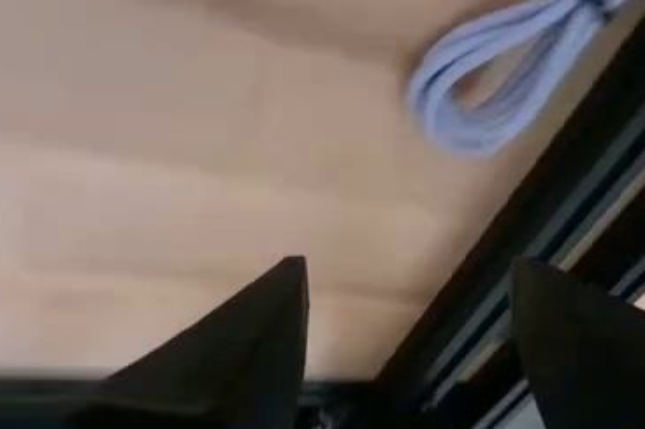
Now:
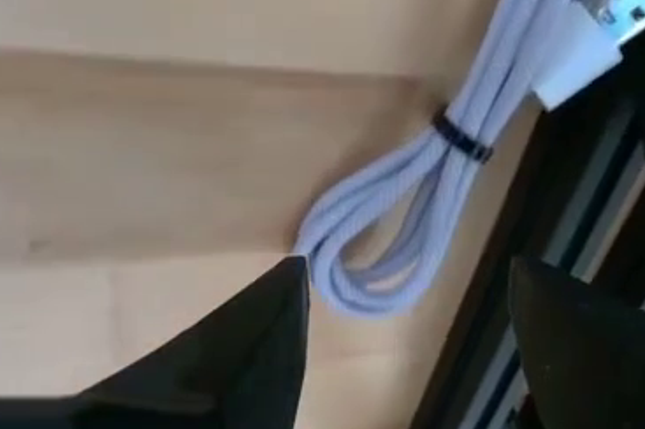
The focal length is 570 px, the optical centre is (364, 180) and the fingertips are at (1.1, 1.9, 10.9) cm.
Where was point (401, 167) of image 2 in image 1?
[528, 17]
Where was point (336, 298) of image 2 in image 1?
[436, 128]
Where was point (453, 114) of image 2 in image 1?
out of view
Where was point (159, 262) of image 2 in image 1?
[303, 50]
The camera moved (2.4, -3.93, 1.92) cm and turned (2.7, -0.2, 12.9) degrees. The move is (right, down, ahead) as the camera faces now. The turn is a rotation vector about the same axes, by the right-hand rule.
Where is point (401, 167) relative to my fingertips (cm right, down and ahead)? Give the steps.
Match in image 1: (528, 17)
Lens distortion: small
Without the rotation = (528, 17) rotated by (-2.7, 0.2, -12.9) degrees = (491, 13)
Shift in y = 13 − 167 = -154 px
Pixels from centre = 13 − 180 = -167 px
Depth = (focal length × move down − pixels from centre × move ahead) / shift = (570 × (-3.93) − (-167) × 1.92) / (-154) = (-2240.1 − (-320.64)) / (-154) = -1919.46 / (-154) = 12.5 cm
Right of the camera = (x − centre x) × depth / focal length = (401 − 364) × 12.5 / 570 = 0.8 cm
Down from the camera = (y − centre y) × depth / focal length = (167 − 180) × 12.5 / 570 = -0.3 cm
From the fingertips = (right, down, depth) − fingertips = (0.8, -0.3, 12.5) − (1.1, 1.9, 10.9) = (-0.3, -2.2, 1.6) cm
Between the fingers? no
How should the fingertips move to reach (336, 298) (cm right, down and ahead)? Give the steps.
Match in image 1: (436, 128)
Lens distortion: small
Without the rotation = (436, 128) rotated by (-2.7, 0.2, -12.9) degrees = (427, 140)
Shift in y = 140 − 298 = -158 px
Pixels from centre = 140 − 180 = -40 px
Depth = (focal length × move down − pixels from centre × move ahead) / shift = (570 × (-3.93) − (-40) × 1.92) / (-158) = (-2240.1 − (-76.8)) / (-158) = -2163.3 / (-158) = 13.7 cm
Right of the camera = (x − centre x) × depth / focal length = (336 − 364) × 13.7 / 570 = -0.7 cm
Down from the camera = (y − centre y) × depth / focal length = (298 − 180) × 13.7 / 570 = 2.8 cm
From the fingertips = (right, down, depth) − fingertips = (-0.7, 2.8, 13.7) − (1.1, 1.9, 10.9) = (-1.8, 0.9, 2.8) cm
Between the fingers? no
